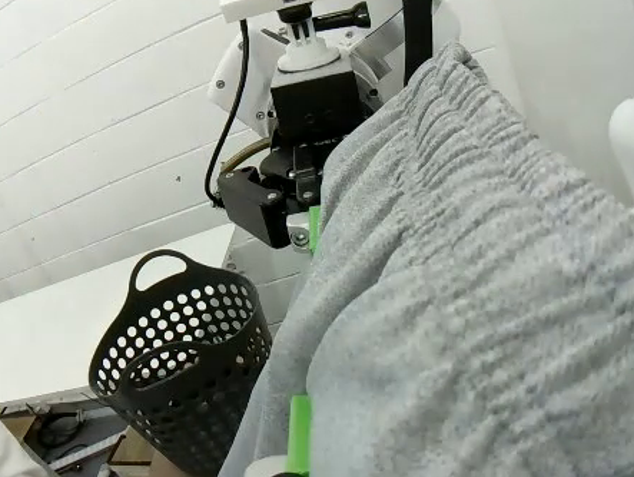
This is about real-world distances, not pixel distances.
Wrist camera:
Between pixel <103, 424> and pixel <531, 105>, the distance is 82.8 inches.
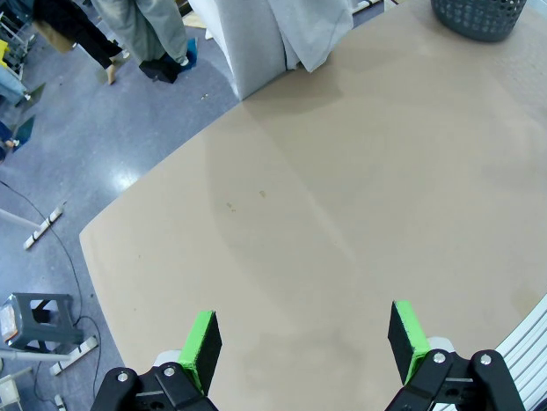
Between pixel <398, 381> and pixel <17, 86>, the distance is 150.8 inches.
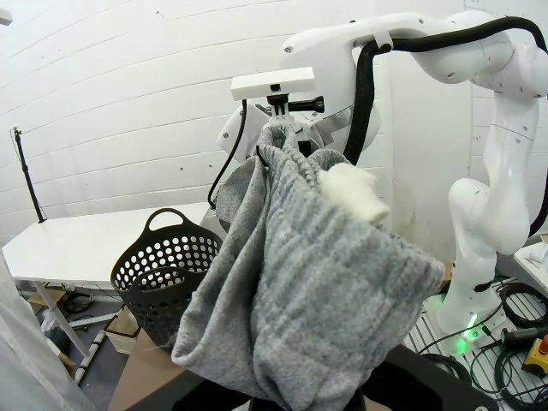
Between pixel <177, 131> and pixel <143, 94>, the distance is 11.6 inches.
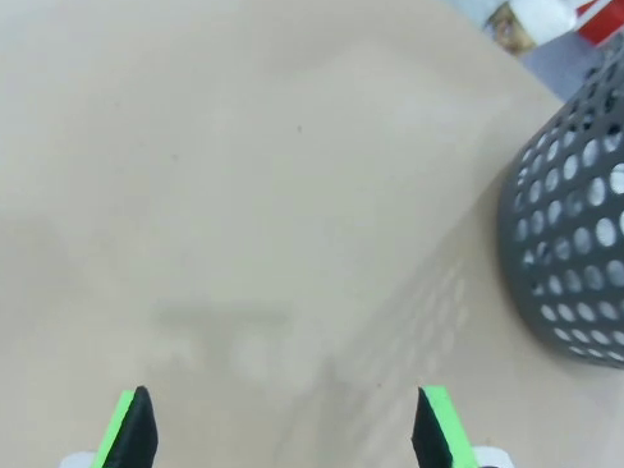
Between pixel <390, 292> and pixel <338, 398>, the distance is 3.1 inches.
